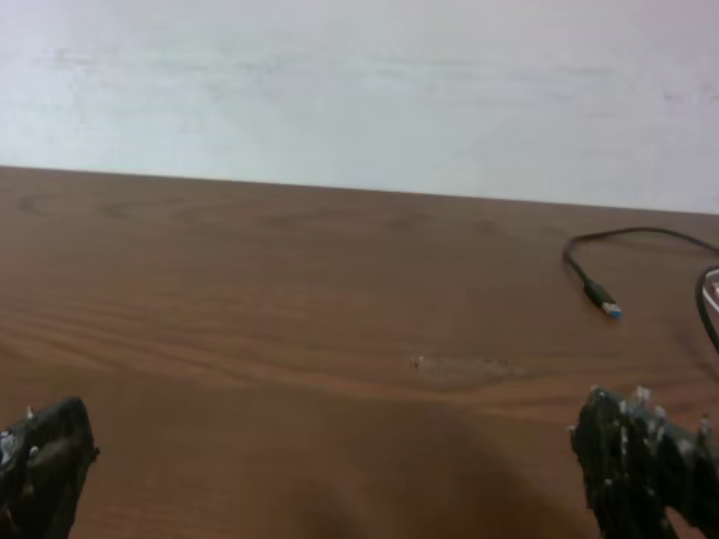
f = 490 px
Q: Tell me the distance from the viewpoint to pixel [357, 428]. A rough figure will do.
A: 30 centimetres.
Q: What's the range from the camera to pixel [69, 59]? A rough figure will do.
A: 56 centimetres.
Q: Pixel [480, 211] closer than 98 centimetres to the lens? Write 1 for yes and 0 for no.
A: 1
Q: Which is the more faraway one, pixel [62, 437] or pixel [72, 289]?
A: Pixel [72, 289].
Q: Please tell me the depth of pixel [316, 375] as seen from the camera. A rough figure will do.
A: 34 centimetres.
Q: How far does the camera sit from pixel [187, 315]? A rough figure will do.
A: 39 centimetres.
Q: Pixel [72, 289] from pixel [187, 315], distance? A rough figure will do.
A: 12 centimetres.
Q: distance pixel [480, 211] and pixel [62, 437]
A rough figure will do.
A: 54 centimetres.
